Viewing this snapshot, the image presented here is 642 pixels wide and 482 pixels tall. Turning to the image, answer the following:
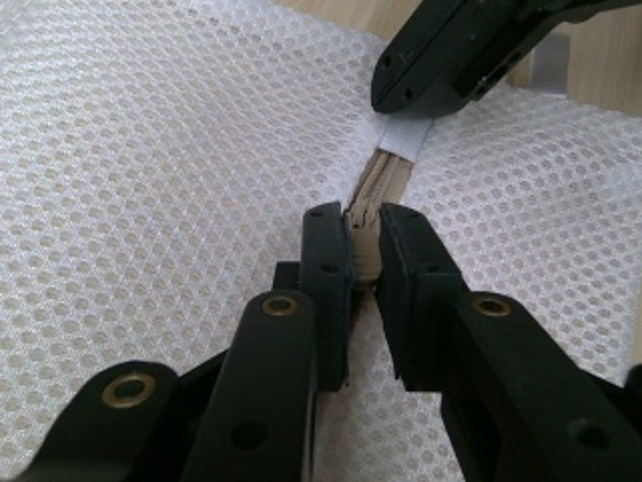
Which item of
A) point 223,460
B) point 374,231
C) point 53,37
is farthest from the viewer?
point 53,37

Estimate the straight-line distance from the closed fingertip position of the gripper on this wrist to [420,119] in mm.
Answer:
48

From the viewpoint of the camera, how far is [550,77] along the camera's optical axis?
5.77 inches

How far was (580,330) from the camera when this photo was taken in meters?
0.115

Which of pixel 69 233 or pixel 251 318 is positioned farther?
pixel 69 233

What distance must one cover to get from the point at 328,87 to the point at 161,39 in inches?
2.08

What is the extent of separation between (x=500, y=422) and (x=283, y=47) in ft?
0.409

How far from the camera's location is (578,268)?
4.88 inches

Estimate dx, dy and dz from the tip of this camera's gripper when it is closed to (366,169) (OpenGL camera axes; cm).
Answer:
(0.1, 2.3, -1.5)

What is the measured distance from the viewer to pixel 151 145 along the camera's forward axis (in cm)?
12.3

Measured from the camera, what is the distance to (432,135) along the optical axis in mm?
132

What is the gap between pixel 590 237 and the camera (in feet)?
0.418

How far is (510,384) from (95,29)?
0.145 meters

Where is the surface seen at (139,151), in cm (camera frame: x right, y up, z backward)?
(-5.0, 2.5, -12.1)

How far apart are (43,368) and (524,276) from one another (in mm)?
125

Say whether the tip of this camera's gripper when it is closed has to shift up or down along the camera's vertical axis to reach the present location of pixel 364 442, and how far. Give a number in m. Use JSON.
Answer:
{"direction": "down", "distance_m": 0.047}

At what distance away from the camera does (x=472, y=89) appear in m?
0.105

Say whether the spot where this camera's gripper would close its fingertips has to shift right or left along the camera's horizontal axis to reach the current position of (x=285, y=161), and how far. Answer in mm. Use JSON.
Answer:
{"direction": "left", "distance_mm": 23}

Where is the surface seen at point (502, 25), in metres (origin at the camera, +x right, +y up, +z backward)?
(0.040, 0.047, -0.094)

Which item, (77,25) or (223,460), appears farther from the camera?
(77,25)

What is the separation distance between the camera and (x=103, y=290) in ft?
0.359

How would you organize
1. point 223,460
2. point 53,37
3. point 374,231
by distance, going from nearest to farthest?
1. point 223,460
2. point 374,231
3. point 53,37

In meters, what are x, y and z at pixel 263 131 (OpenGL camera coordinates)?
(-0.017, 0.032, -0.127)

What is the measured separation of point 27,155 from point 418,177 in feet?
0.352

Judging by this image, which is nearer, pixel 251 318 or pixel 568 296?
pixel 251 318

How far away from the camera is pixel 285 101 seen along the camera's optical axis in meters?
0.132

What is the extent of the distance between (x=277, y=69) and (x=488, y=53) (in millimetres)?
64
